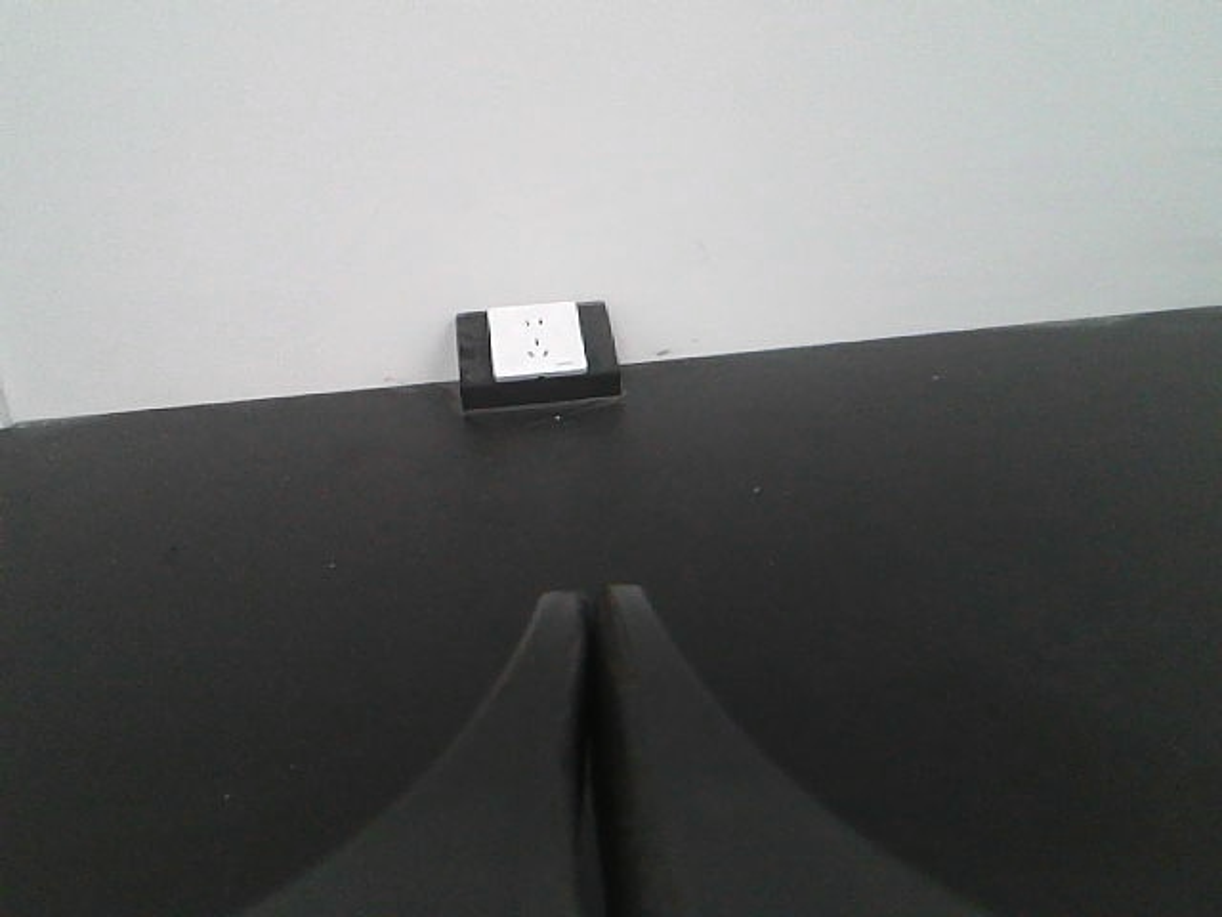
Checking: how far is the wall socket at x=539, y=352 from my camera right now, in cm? 84.6 centimetres
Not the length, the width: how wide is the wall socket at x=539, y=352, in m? 0.082 metres
